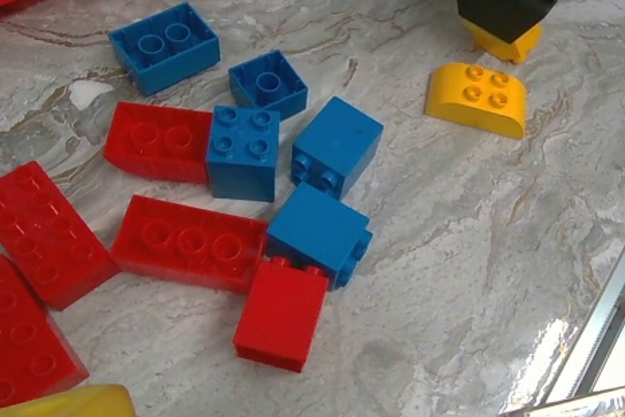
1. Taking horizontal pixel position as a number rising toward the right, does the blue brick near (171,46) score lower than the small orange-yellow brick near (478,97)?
yes
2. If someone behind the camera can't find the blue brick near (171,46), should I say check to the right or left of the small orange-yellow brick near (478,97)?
left
